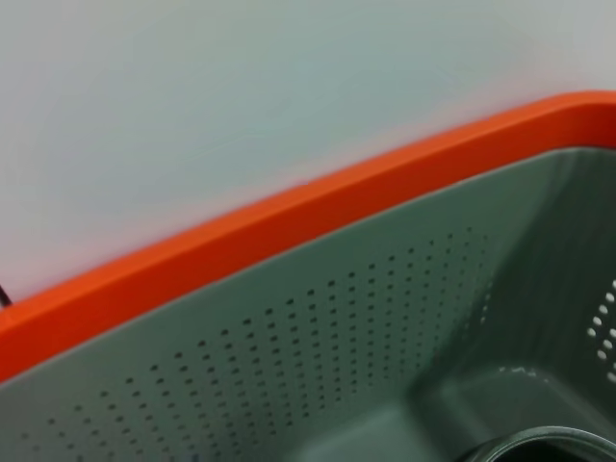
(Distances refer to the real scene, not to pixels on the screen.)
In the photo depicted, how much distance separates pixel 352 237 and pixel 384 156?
3.5cm

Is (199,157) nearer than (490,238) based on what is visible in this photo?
Yes

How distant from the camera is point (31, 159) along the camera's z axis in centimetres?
16.8

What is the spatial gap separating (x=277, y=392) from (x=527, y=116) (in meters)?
0.170

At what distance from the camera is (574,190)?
10.60 inches

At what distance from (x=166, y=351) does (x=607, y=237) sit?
206 mm

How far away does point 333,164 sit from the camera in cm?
22.1

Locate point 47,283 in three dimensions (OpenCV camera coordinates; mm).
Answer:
(-85, 16, 197)

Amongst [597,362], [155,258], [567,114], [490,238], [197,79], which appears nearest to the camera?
[197,79]

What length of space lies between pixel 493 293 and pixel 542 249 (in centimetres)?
3.5

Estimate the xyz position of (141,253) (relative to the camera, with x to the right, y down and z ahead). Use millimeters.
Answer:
(-55, 6, 203)

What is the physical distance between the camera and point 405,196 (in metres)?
0.236

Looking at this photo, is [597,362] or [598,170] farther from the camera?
[597,362]

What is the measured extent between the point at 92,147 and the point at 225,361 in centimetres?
11.6

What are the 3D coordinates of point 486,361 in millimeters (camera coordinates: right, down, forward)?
(113, 77, 360)

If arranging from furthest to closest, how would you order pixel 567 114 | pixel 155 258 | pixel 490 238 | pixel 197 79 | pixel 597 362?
pixel 597 362, pixel 490 238, pixel 567 114, pixel 155 258, pixel 197 79

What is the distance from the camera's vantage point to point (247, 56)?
0.176 m

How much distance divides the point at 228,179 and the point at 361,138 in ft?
0.174

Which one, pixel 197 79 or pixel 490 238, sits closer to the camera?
pixel 197 79

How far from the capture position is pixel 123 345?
21.6cm

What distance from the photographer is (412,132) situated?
229mm

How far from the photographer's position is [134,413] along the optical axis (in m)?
0.245

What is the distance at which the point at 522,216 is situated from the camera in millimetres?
276
